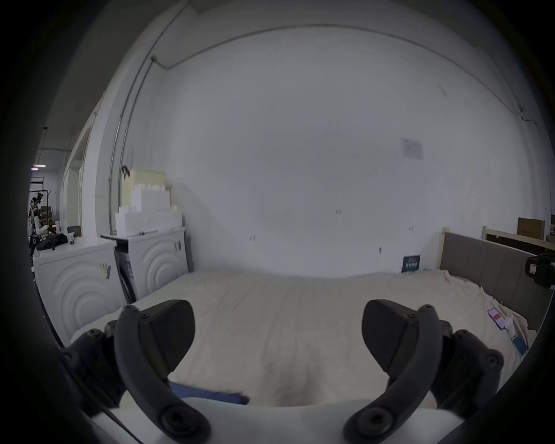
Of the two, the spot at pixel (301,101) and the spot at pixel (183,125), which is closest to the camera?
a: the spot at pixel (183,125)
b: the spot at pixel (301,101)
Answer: b
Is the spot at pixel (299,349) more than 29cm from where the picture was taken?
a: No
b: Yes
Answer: b
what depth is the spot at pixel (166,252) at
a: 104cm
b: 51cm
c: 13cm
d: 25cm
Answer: a
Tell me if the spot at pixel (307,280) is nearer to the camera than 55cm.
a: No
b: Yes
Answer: a
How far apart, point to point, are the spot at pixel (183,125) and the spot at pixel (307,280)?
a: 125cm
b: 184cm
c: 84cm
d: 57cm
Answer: b
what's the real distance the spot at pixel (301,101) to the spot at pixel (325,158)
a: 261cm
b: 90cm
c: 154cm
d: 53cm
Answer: d
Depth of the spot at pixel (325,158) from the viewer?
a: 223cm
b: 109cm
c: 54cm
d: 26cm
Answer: b
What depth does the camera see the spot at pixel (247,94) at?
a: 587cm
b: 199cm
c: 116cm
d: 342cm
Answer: c
